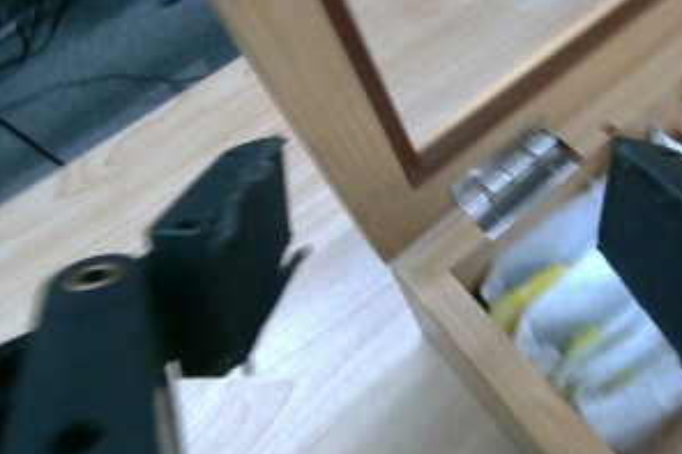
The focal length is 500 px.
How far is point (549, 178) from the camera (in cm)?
15.3
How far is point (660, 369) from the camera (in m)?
0.136
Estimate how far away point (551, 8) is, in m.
0.288
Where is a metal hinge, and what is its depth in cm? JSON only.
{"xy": [498, 190], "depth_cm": 15.1}
